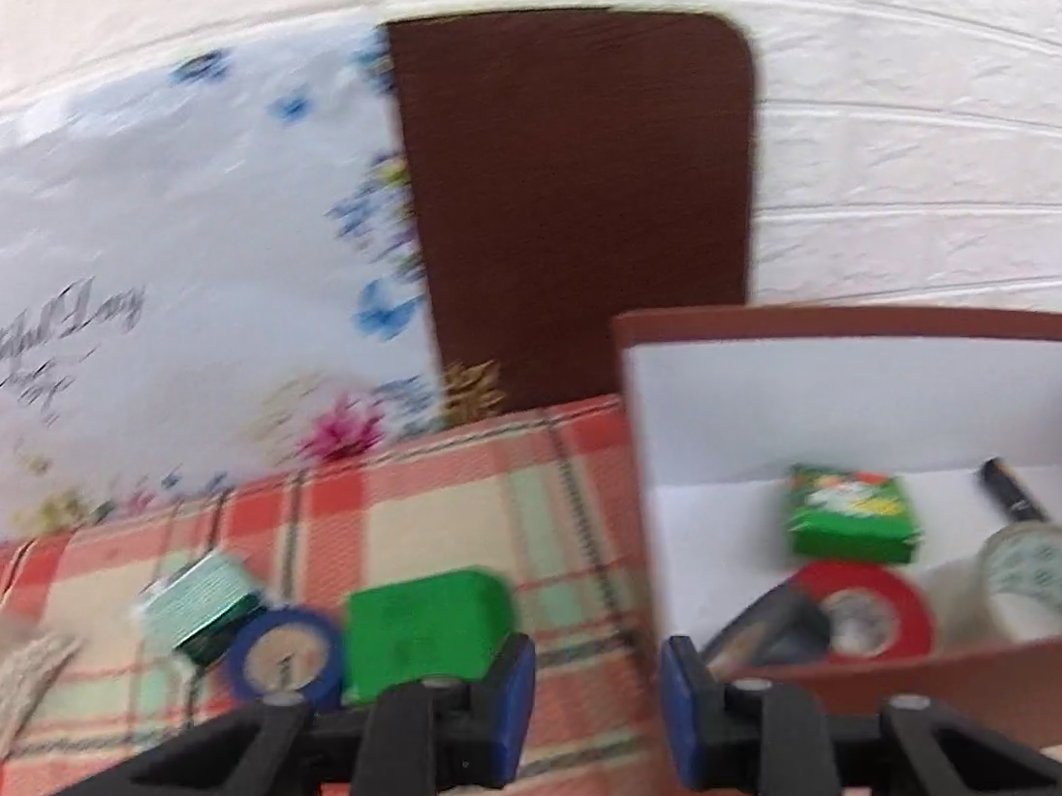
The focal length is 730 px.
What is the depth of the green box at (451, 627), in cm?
30.8
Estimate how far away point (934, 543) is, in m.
0.336
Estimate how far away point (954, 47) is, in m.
0.394
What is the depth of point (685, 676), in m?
0.115
